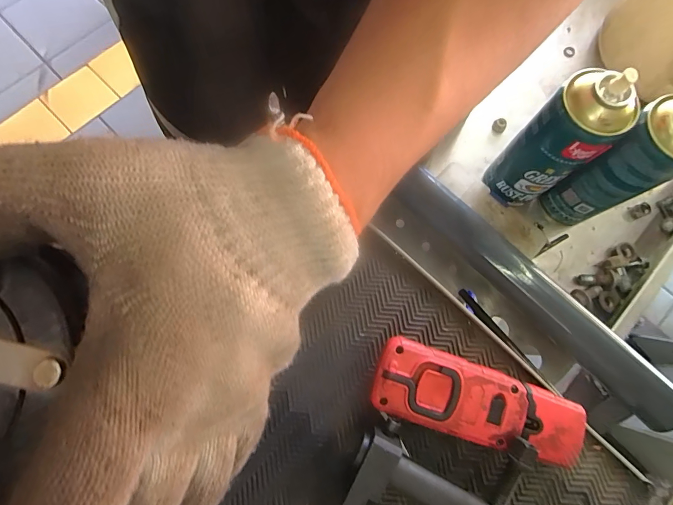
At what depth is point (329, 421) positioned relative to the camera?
304 mm

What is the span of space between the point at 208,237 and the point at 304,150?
0.147 feet

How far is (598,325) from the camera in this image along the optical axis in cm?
33.8

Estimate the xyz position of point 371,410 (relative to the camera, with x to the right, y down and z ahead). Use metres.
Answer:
(0.029, 0.130, 0.307)

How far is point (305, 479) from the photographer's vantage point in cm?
29.4

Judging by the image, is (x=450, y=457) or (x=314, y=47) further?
(x=314, y=47)

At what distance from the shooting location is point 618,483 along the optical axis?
297 millimetres

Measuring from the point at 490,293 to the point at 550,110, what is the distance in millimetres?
190

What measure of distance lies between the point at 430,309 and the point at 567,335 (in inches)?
5.38

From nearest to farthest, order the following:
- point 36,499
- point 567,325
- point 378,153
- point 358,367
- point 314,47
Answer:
point 36,499, point 378,153, point 358,367, point 567,325, point 314,47

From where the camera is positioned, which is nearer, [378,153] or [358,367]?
[378,153]

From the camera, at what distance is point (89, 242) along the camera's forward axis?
0.109 metres

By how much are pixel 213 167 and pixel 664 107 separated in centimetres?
37.4

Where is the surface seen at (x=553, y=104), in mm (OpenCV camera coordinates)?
(184, -126, 315)

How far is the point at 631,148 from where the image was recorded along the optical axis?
316 mm

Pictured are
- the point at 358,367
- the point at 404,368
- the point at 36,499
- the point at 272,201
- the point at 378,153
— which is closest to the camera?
the point at 36,499

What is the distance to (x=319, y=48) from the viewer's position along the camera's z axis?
418 mm

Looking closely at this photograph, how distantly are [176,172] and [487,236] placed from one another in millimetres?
311

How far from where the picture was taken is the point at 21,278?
0.398 feet

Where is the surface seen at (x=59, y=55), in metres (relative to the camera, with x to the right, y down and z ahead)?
(-1.028, -0.729, 1.378)

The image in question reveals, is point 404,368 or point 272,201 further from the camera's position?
point 404,368

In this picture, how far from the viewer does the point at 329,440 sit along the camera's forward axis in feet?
0.985
